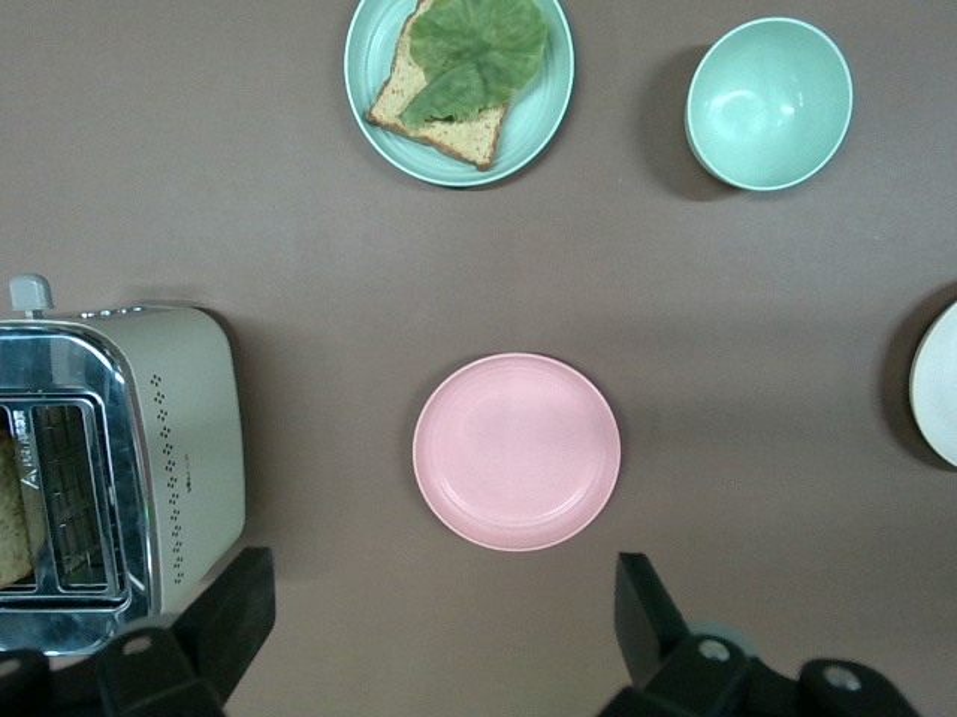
Q1. Suppose the robot wants the toaster dead centre in its view. Should it rotate the camera right or left? Format: JSON
A1. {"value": "left"}

Q2. Which half of the picture would contain the toaster, right or left, after a flip that keeps the left and right edges where they are? Format: JSON
A2. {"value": "left"}

